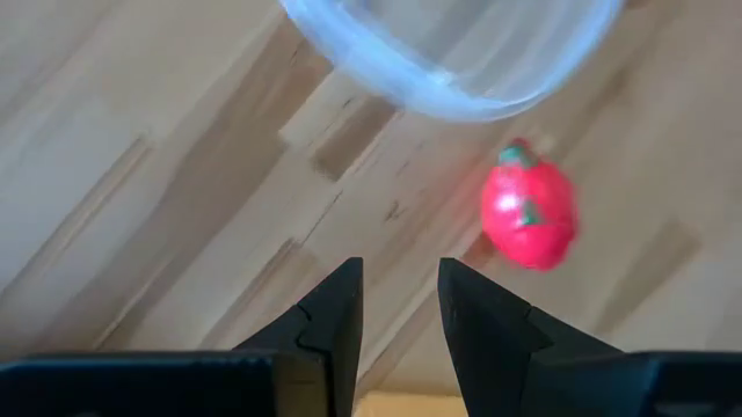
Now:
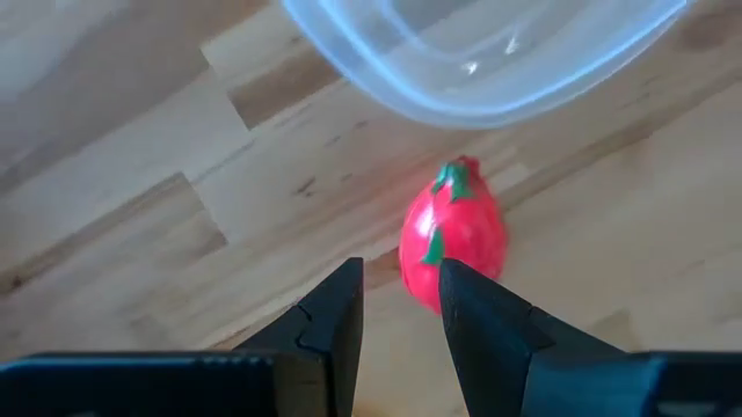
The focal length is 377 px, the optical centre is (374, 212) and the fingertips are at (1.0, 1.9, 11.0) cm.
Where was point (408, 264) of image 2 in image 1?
[502, 236]
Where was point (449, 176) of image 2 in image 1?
[516, 155]
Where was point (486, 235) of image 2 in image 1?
[556, 188]
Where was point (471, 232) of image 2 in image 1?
[551, 189]
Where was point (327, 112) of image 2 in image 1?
[392, 145]
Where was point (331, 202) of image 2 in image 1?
[416, 216]
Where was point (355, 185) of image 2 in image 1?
[430, 196]
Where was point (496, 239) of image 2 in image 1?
[568, 189]
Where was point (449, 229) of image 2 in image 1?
[532, 192]
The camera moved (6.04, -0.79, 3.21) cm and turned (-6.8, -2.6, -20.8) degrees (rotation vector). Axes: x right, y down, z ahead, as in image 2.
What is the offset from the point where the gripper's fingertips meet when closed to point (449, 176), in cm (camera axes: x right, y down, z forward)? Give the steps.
Same point in image 1: (516, 155)
Lens distortion: small
Without the rotation = (516, 155) rotated by (6.8, 2.6, 20.8) degrees = (558, 168)
Parallax in x = 558 - 449 = 109 px
Pixels from centre = 558 - 374 = 184 px
Depth = (focal length * move right - pixels from centre * move ahead) / parallax = (377 * 6.04 - 184 * 3.21) / 109 = (2277.08 - 590.64) / 109 = 1686.44 / 109 = 15.5 cm
Right of the camera = (x - centre x) * depth / focal length = (449 - 374) * 15.5 / 377 = 3.1 cm
Down from the camera = (y - centre y) * depth / focal length = (176 - 212) * 15.5 / 377 = -1.5 cm
Offset = (right, down, depth) - fingertips = (3.1, -1.5, 15.5) - (1.0, 1.9, 11.0) = (2.1, -3.4, 4.5) cm
Between the fingers? no
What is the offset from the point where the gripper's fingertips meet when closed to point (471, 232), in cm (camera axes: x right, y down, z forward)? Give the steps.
Same point in image 1: (551, 189)
Lens distortion: small
Without the rotation = (551, 189) rotated by (6.8, 2.6, 20.8) degrees = (577, 213)
Parallax in x = 577 - 471 = 106 px
Pixels from centre = 577 - 374 = 203 px
Depth = (focal length * move right - pixels from centre * move ahead) / parallax = (377 * 6.04 - 203 * 3.21) / 106 = (2277.08 - 651.63) / 106 = 1625.45 / 106 = 15.3 cm
Right of the camera = (x - centre x) * depth / focal length = (471 - 374) * 15.3 / 377 = 3.9 cm
Down from the camera = (y - centre y) * depth / focal length = (232 - 212) * 15.3 / 377 = 0.8 cm
Offset = (right, down, depth) - fingertips = (3.9, 0.8, 15.3) - (1.0, 1.9, 11.0) = (2.9, -1.1, 4.3) cm
Between the fingers? no
